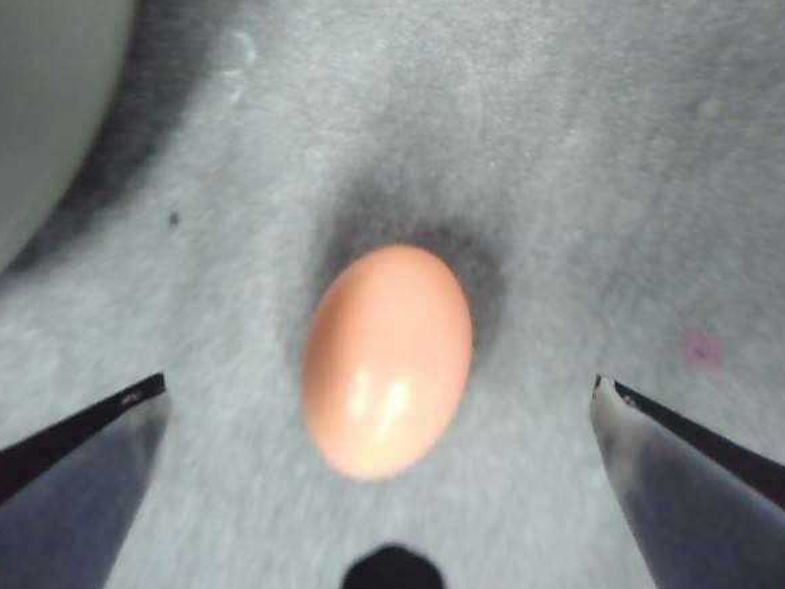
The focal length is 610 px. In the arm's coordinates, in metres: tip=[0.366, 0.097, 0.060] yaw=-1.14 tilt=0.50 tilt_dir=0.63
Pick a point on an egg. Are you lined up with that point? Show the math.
Egg: pixel (387, 360)
Going straight down, the gripper lands at: (388, 386)
Offset right in the image ≈ -0.001 m
Offset up in the image ≈ 0.006 m
Image right, in the arm's axes = (cos(yaw), sin(yaw)) = (cos(-1.14), sin(-1.14)) = (0.418, -0.909)
Image up, in the arm's axes = (-sin(yaw), cos(yaw)) = (0.909, 0.418)
Move = offset right × image right + offset up × image up = -0.001 × (0.418, -0.909) + 0.006 × (0.909, 0.418) = (0.005, 0.003) m
Goal = tip + move = (0.366, 0.097) + (0.005, 0.003) = (0.371, 0.100) m
Length of the move = √(0.005² + 0.003²) = 0.006 m
Lined up (within 0.02 m)? 0.006 < 0.02, so yes
